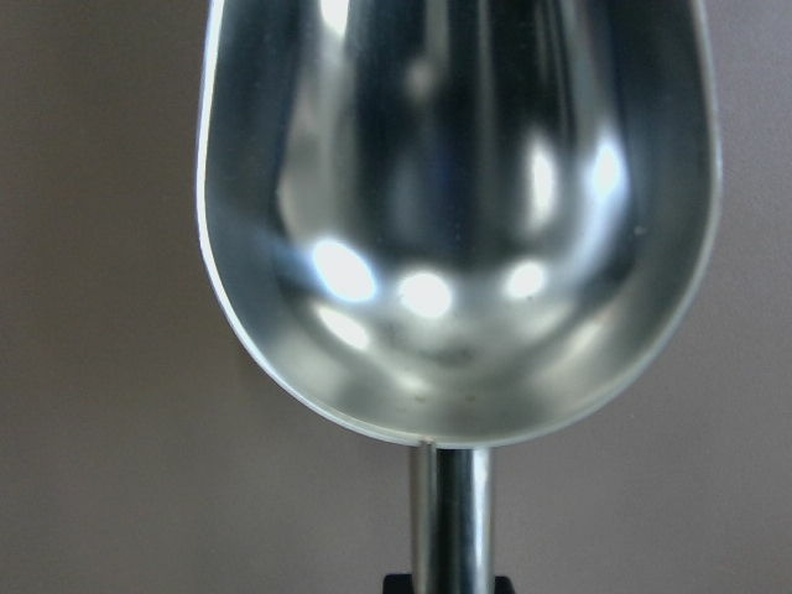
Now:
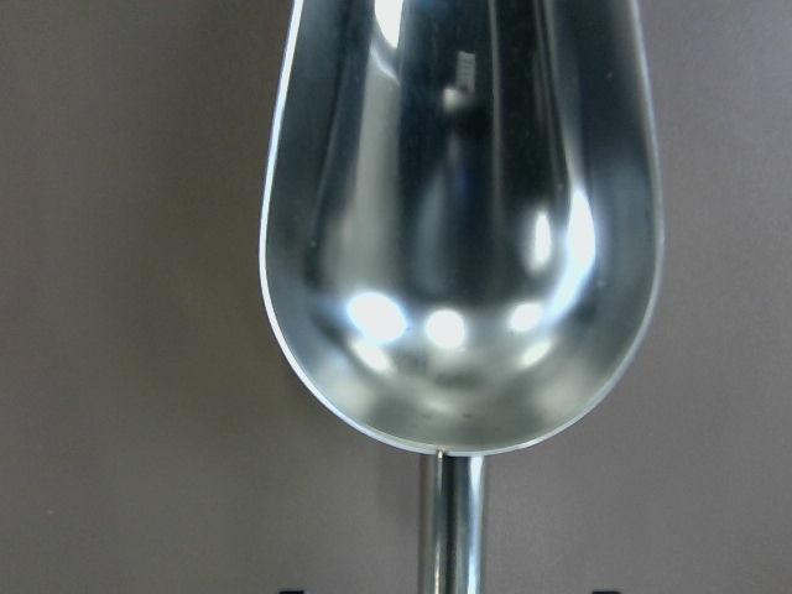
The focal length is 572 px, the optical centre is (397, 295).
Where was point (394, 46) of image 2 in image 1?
out of view
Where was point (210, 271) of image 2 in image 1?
[158, 227]
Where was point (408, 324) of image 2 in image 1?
[378, 282]
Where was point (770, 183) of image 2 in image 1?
[763, 143]
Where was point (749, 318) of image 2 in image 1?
[738, 288]
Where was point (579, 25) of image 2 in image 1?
out of view
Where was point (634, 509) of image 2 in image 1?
[615, 493]
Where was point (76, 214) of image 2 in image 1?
[3, 158]
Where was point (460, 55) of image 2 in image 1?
out of view
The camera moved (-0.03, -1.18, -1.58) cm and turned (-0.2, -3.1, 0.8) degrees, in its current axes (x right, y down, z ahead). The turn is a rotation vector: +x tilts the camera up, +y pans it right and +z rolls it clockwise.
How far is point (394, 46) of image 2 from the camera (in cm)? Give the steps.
Match in image 1: out of view, so can't triangulate
Depth by eye ~ 14.8 cm
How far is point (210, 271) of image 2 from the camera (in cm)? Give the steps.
Match in image 1: (158, 227)
Lens distortion: small
Corrected for the turn = (158, 227) rotated by (0.2, 3.1, -0.8) degrees = (193, 229)
Disparity in y = 229 - 271 = -42 px
Pixels from centre = 229 - 295 = -66 px
Depth = (focal length * move down - pixels from centre * move ahead) / disparity = (572 * (-1.18) - (-66) * (-1.58)) / (-42) = (-674.96 - 104.28) / (-42) = -779.24 / (-42) = 18.6 cm
